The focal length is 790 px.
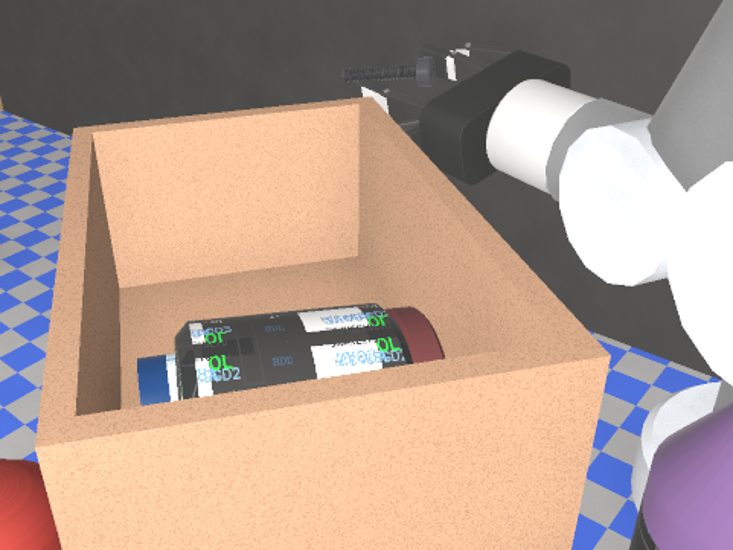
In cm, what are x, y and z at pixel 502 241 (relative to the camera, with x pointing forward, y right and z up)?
(36.3, 6.0, 1.5)

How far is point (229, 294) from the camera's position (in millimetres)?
537

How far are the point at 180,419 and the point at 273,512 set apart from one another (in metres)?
0.056

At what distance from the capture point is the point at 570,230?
1.654 ft

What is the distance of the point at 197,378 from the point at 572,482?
6.04 inches

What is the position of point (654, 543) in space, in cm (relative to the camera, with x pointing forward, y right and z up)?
(25.3, 8.7, -8.2)

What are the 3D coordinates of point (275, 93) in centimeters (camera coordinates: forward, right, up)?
(83.9, -9.9, 19.6)

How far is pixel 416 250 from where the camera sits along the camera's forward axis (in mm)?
449

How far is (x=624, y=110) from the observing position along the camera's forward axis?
0.497 meters

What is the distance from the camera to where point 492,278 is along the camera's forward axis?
1.152 ft

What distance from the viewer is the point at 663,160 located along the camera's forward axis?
1.402ft

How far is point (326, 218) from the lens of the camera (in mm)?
562

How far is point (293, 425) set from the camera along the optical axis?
10.55 inches

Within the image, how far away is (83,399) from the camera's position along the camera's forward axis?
280mm
